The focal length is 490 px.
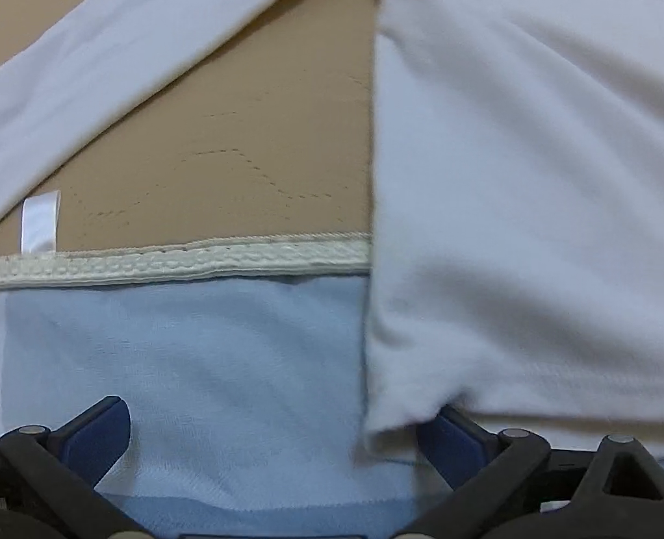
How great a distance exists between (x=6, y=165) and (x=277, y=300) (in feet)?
0.506

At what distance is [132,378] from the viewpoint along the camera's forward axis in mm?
161

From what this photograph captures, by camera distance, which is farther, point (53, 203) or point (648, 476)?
point (53, 203)

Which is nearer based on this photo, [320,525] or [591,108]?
[320,525]

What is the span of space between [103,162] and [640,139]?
0.248 metres

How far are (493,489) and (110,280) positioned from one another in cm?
15.5

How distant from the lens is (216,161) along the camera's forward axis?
7.76 inches

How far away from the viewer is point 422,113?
0.642 ft

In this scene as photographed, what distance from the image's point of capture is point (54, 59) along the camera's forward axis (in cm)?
22.8

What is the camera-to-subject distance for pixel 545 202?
17.9cm

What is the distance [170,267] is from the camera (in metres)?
0.175

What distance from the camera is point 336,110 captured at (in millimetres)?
204

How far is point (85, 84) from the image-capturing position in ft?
0.708

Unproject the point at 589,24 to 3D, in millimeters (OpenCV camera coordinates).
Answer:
(149, -138, 221)

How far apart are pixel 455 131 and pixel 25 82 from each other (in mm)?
229

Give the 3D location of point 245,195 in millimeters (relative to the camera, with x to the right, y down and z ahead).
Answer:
(-34, -30, 190)

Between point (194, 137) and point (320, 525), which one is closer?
point (320, 525)

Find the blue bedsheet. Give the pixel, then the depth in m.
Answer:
(191,346), 0.166 m
